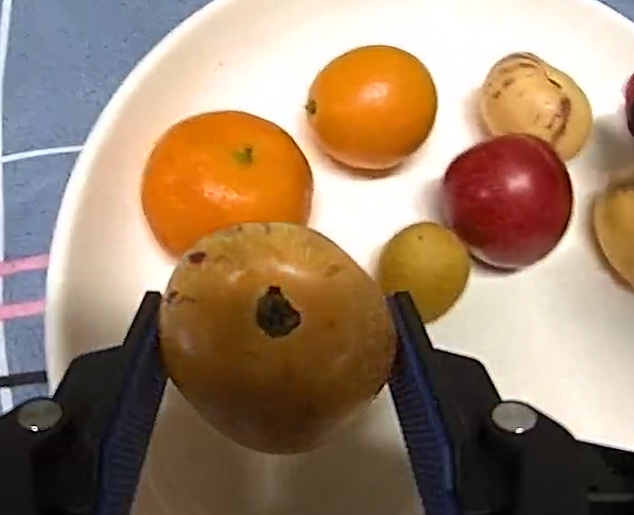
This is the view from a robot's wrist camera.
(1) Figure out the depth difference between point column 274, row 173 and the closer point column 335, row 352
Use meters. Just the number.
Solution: 0.041
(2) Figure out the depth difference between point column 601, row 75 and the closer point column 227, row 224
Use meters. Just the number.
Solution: 0.069
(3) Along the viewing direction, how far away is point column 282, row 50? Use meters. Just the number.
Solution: 0.181
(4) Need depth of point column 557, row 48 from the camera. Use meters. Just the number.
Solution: 0.207
